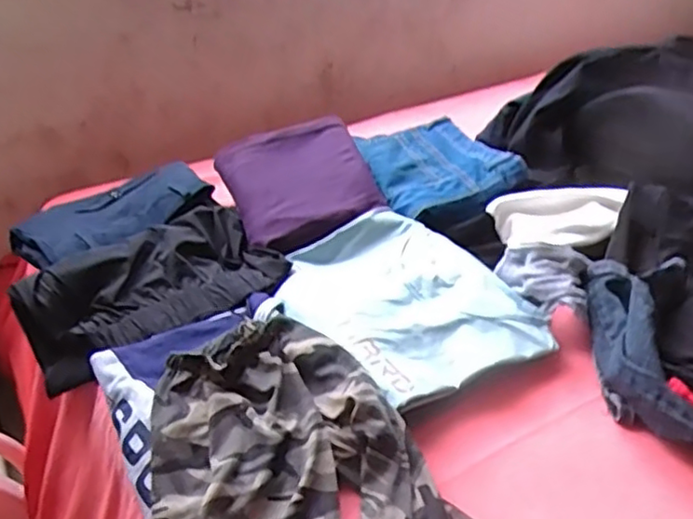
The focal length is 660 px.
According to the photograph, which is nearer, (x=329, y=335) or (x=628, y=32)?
(x=329, y=335)

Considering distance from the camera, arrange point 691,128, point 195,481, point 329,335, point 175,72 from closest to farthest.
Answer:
point 195,481 < point 329,335 < point 691,128 < point 175,72

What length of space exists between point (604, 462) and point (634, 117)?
0.533 metres

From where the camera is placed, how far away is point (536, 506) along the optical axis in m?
0.595

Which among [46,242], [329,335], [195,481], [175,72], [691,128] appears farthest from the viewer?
[175,72]

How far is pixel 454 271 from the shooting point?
793mm

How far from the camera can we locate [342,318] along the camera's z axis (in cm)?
72.0

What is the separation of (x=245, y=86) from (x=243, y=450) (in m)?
0.798

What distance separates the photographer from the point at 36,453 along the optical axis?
2.630 feet

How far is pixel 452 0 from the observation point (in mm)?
1391

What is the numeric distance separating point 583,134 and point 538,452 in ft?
1.726

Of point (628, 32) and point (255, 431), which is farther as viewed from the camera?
point (628, 32)

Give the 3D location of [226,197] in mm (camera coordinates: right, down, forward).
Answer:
(-165, -85, 909)

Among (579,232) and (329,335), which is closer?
(329,335)

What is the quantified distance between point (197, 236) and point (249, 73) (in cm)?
48.2

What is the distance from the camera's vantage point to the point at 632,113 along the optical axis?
0.948 m

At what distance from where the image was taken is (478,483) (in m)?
0.602

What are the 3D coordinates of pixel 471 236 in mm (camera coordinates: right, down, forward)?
(169, -31, 887)

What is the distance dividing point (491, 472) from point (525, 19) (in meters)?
1.175

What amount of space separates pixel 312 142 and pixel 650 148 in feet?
1.560

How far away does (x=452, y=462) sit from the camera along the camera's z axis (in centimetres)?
61.1

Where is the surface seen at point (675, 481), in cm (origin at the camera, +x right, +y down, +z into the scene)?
(30.7, 20.7, 61.5)

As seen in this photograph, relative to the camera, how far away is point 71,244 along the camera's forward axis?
2.688ft
